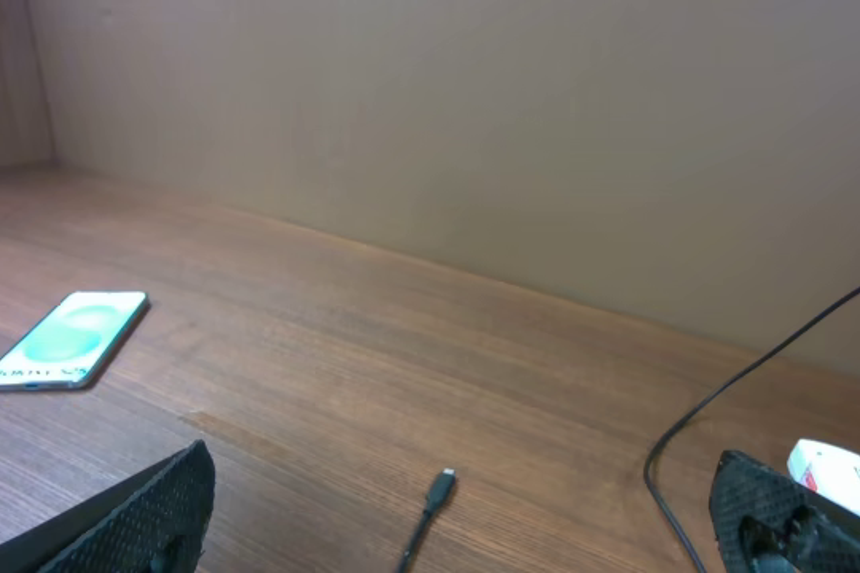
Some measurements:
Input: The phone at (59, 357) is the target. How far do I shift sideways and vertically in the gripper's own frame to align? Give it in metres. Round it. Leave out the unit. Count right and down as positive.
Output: (-0.31, 0.14)
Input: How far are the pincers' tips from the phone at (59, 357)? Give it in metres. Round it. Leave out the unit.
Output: 0.43
